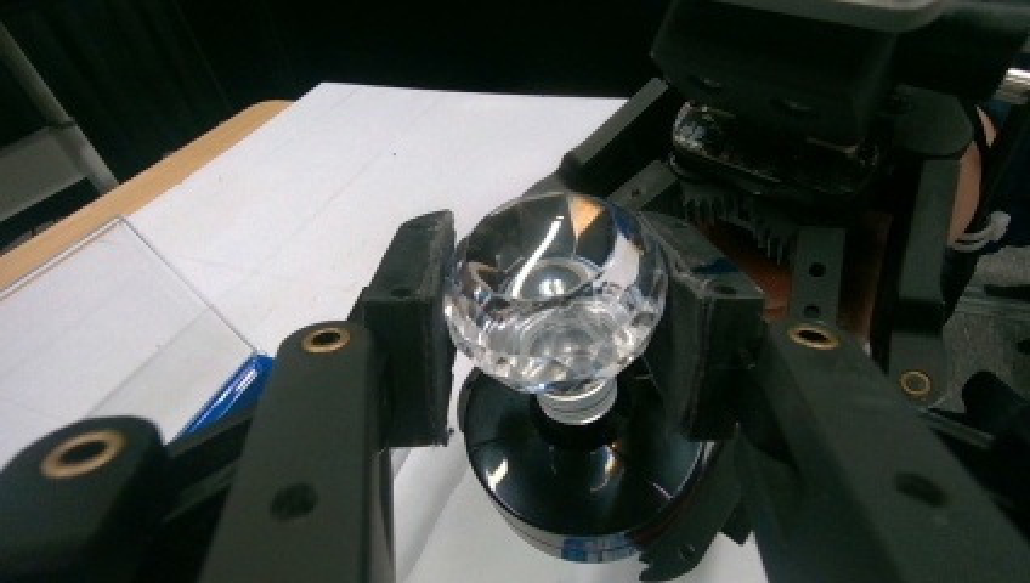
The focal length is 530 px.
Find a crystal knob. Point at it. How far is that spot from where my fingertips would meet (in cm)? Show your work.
Where the fingertips would meet: pixel (539, 269), depth ≈ 10.8 cm
Crystal knob: pixel (555, 273), depth ≈ 8.7 cm
Forward = object depth - fingertip depth = 8.7 - 10.8 = -2.1 cm
Right of the fingertips ≈ 0.2 cm
Down from the fingertips ≈ 0.2 cm
Straight-line distance = sqrt(forward^2 + right^2 + down^2) = sqrt((-2.1)^2 + 0.2^2 + 0.2^2) = 2.1 cm
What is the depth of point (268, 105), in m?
0.584
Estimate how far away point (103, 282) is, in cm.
21.8
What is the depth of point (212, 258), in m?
0.349
